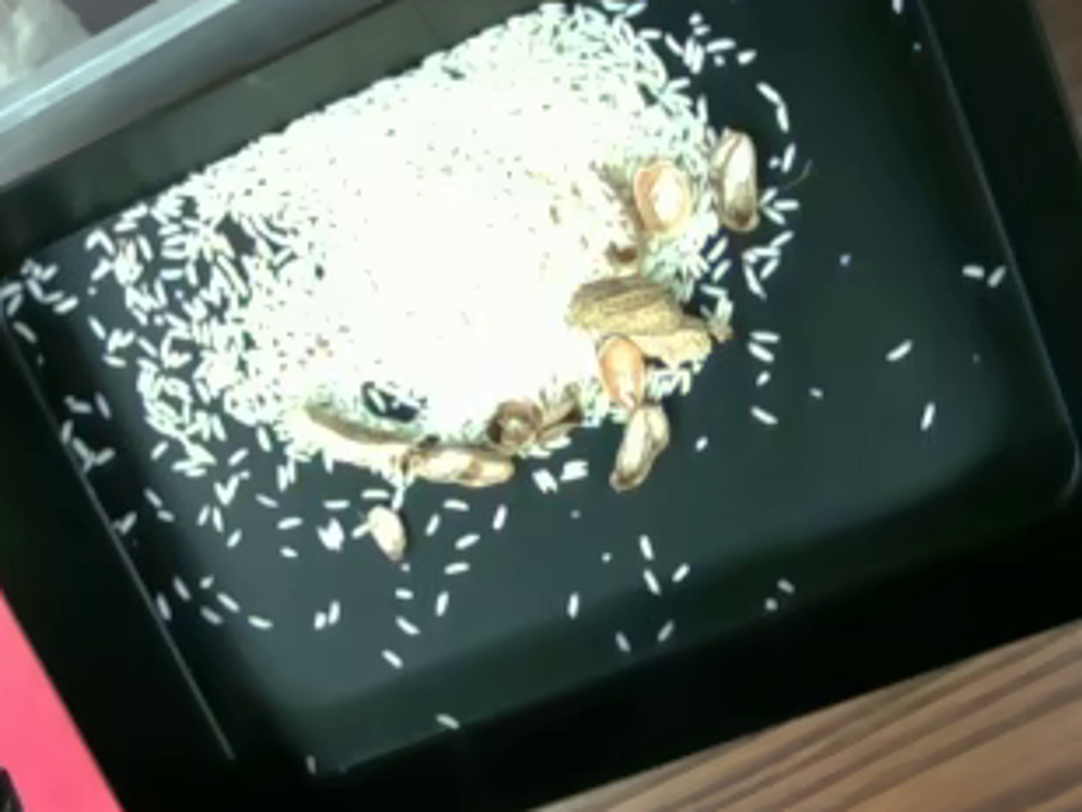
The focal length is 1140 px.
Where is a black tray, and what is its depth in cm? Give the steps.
Position in the image: (954, 533)
Edge pixels: (30, 629), (1077, 149)
Size in pixels = √((1077 - 30)² + (629 - 149)²) = 1152 px
Physical size ≈ 27.2 cm
Depth = focal length · physical size / size in pixels = 1140 · 27.2 / 1152 = 26.9 cm
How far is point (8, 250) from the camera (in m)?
0.293
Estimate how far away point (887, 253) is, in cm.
28.0
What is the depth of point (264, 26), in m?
0.224
